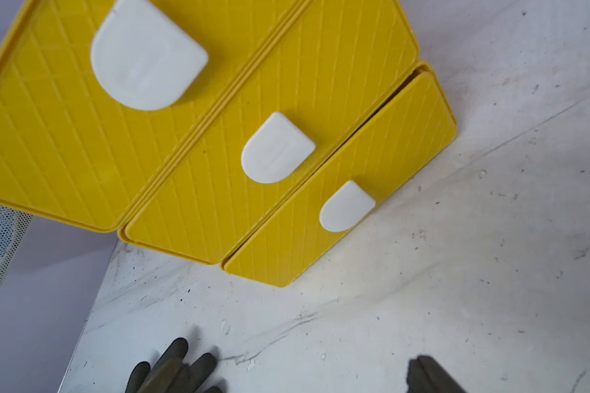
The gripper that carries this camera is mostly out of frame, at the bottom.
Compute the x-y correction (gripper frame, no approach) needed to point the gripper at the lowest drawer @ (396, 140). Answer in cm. Right by 6.4 cm, up by 2.6 cm
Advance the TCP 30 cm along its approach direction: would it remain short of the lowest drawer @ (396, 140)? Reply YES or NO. NO
